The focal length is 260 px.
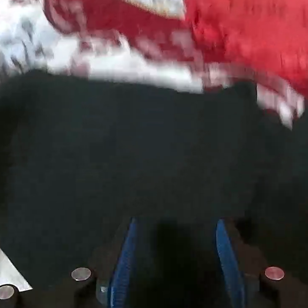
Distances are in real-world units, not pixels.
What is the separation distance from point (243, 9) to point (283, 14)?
0.050 metres

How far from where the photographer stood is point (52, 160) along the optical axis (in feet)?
0.640

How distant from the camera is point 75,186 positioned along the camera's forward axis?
17.9 cm

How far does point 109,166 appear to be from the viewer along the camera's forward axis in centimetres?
17.9

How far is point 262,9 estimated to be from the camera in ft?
0.775

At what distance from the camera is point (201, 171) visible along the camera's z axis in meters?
0.160

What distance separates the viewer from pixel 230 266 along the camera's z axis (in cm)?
8.8

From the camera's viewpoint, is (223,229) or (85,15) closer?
(223,229)

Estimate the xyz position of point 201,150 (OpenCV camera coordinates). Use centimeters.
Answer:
(3.0, -0.2, 16.7)

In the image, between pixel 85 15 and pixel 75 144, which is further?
pixel 85 15

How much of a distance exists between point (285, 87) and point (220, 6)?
14.2 centimetres

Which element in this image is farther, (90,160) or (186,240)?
(90,160)

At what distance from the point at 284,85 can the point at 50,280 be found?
259mm

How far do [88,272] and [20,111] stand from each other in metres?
0.199

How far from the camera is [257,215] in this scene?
0.443ft

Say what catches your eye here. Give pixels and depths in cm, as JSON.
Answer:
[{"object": "pants", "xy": [107, 155], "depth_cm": 18.3}]

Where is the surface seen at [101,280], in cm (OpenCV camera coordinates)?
(-1.7, 4.0, 7.5)

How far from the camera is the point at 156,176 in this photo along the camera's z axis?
166 millimetres
